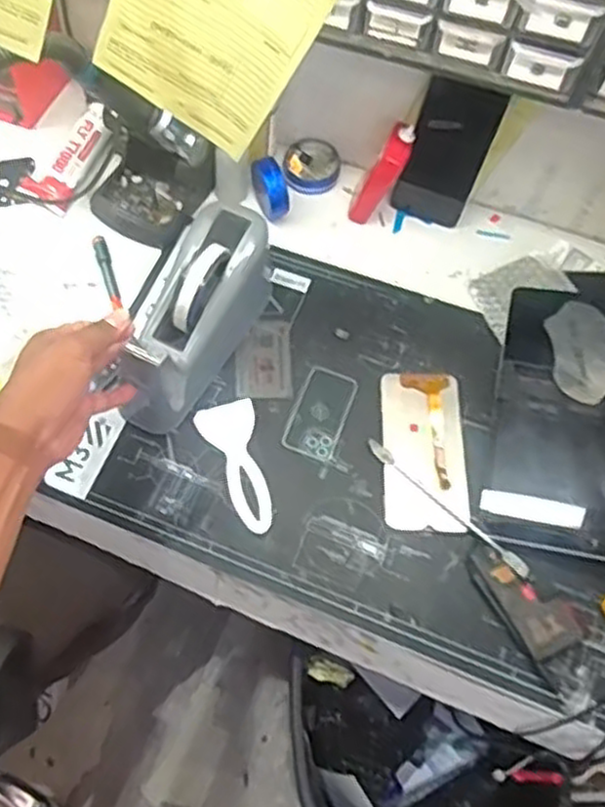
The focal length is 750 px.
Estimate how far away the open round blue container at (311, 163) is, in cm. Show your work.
Endpoints: (282, 166), (341, 166)
True size ≈ 6.6 cm
Apparent size = 341 - 282 = 59 px
Distance from the camera = focal length · true size / apparent size = 750 · 6.6 / 59 = 83.9 cm
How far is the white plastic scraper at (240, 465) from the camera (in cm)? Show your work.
Endpoints: (222, 404), (257, 535)
True size ≈ 12.3 cm
Apparent size = √((257 - 222)² + (535 - 404)²) = 136 px
Distance from the camera = focal length · true size / apparent size = 750 · 12.3 / 136 = 67.8 cm
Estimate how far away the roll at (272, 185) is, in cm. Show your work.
Endpoints: (260, 158), (280, 220)
True size ≈ 7.0 cm
Apparent size = √((280 - 260)² + (220 - 158)²) = 65 px
Distance from the camera = focal length · true size / apparent size = 750 · 7.0 / 65 = 80.8 cm
